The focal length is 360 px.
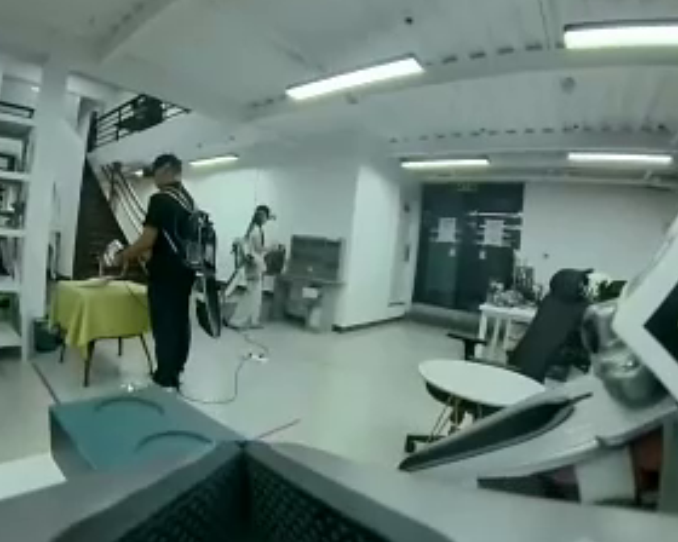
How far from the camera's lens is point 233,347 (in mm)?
3743

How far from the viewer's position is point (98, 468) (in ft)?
0.783

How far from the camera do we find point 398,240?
6153 millimetres

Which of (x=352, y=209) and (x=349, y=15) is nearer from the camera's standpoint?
(x=349, y=15)

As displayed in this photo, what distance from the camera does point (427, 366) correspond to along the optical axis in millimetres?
1415

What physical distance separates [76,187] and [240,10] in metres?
3.773

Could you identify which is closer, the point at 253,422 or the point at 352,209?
the point at 253,422

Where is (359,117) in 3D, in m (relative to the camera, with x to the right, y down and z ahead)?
(0.321, -1.995, 4.633)

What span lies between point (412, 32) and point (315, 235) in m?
3.118

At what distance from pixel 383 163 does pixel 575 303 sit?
4306mm

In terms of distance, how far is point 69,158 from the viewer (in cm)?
423.3

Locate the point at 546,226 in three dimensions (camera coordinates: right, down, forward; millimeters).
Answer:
(3455, -726, 5961)

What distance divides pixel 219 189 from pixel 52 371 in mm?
4650

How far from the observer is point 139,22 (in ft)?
7.444

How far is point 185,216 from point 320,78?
163.7cm

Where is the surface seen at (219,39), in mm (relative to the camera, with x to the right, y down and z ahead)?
(-989, -2127, 2856)

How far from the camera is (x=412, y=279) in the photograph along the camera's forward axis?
6.786m

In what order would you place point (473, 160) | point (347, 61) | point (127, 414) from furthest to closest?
point (473, 160) > point (347, 61) > point (127, 414)

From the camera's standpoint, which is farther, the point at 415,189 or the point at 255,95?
the point at 415,189

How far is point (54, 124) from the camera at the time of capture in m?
2.452

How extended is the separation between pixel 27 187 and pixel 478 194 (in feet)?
21.064

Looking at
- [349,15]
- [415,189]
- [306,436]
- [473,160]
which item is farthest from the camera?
[415,189]

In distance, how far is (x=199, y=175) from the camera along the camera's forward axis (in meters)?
6.368
